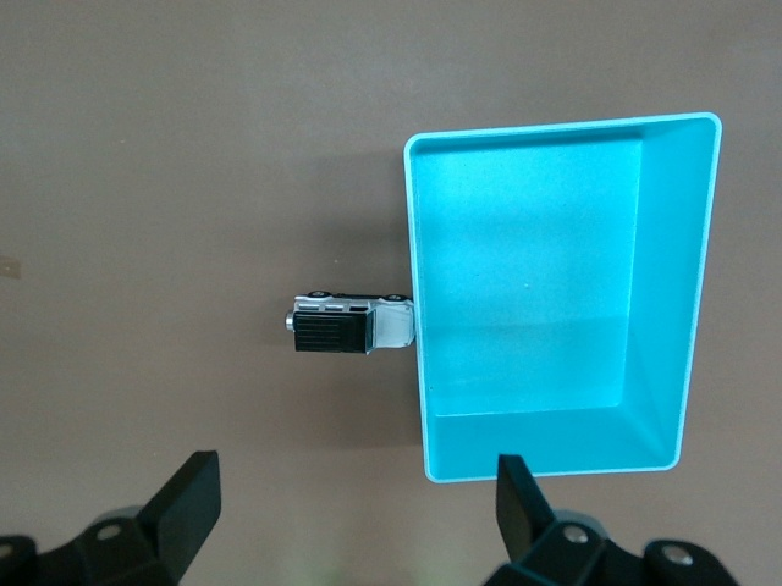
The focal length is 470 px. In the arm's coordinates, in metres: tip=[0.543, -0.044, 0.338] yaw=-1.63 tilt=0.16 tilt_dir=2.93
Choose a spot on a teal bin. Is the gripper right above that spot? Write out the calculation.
Teal bin: at (557, 237)
Spot straight below the gripper: (387, 263)
Offset right in the picture: about 0.173 m
Offset up in the picture: about 0.027 m
Picture right, in the arm's axes = (cos(yaw), sin(yaw)) = (cos(-1.63), sin(-1.63)) = (-0.059, -0.998)
Picture up, in the arm's axes = (-sin(yaw), cos(yaw)) = (0.998, -0.059)
Move = offset right * picture right + offset up * picture up = 0.173 * (-0.059, -0.998) + 0.027 * (0.998, -0.059) = (0.017, -0.174) m
Target = tip + move = (0.543, -0.044) + (0.017, -0.174) = (0.560, -0.218) m
Length of the move = sqrt(0.017^2 + (-0.174)^2) = 0.175 m
Lined up (within 0.02 m)? 0.175 >= 0.02, so no
